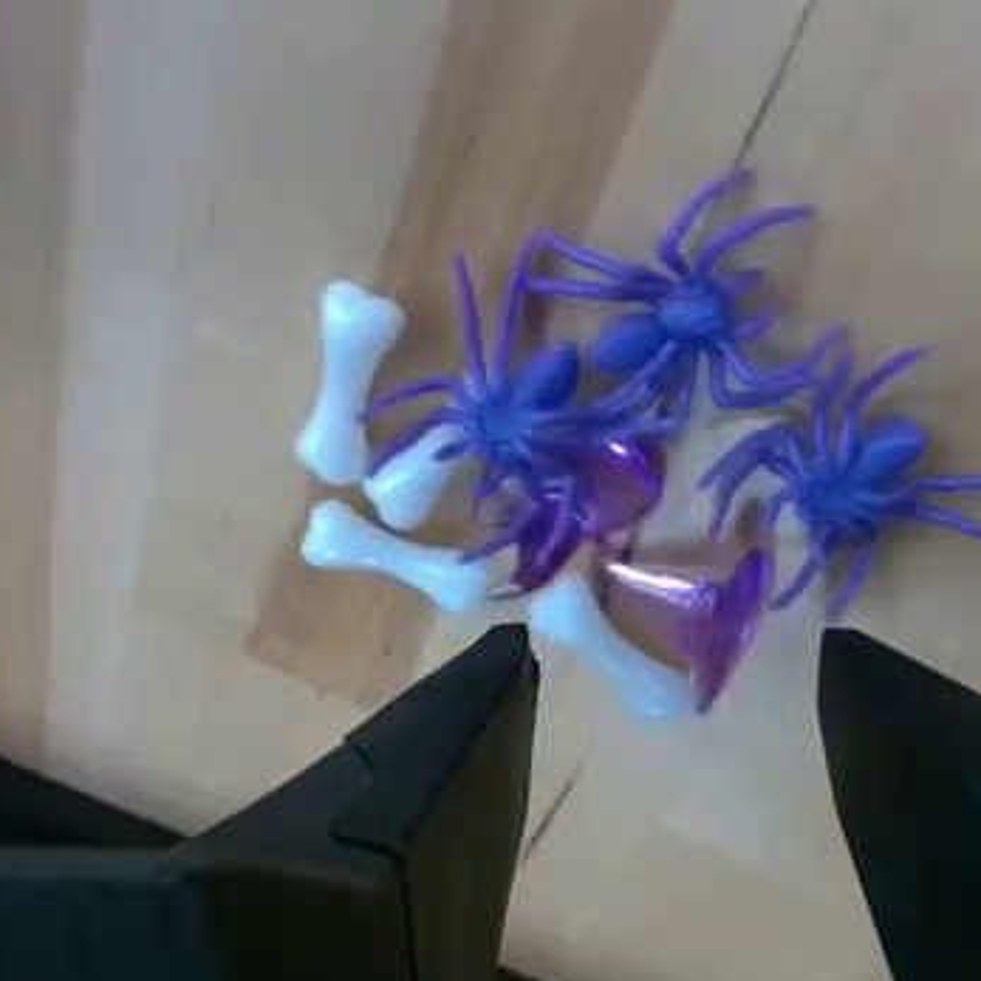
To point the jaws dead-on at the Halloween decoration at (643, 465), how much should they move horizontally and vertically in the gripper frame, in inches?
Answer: left by 0.2; up by 1.0
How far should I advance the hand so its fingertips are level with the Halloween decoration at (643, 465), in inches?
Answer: 0.2
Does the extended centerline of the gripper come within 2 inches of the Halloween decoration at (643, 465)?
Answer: yes
